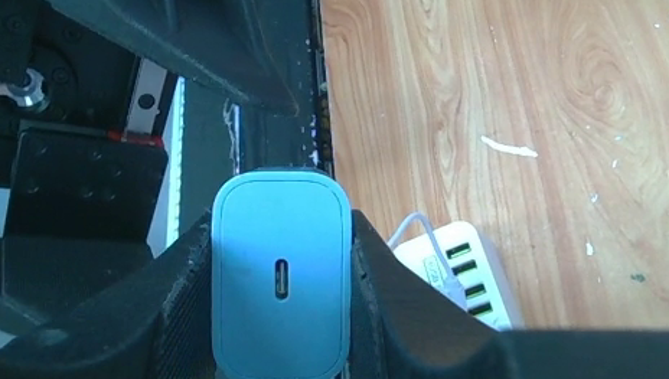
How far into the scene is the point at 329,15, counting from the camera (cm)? 45.5
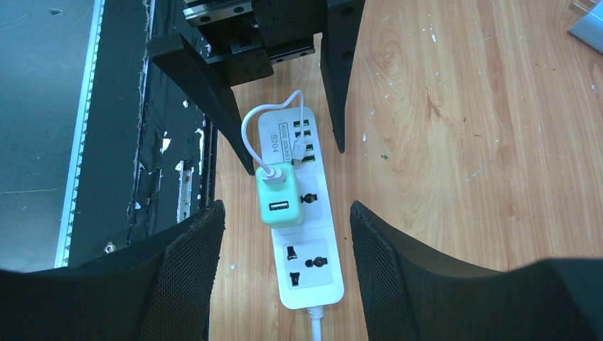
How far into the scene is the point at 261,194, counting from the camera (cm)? 19.8
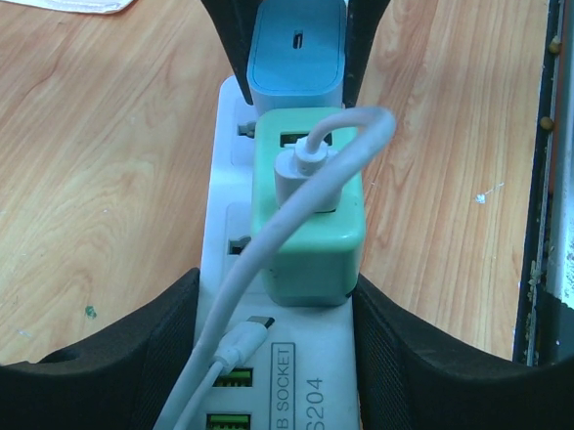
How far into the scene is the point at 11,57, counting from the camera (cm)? 23.8
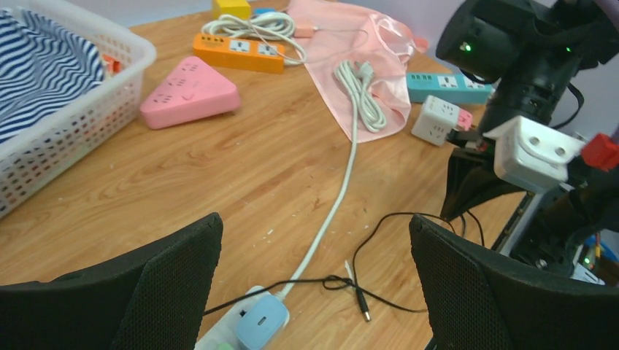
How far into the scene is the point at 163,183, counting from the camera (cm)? 39.6
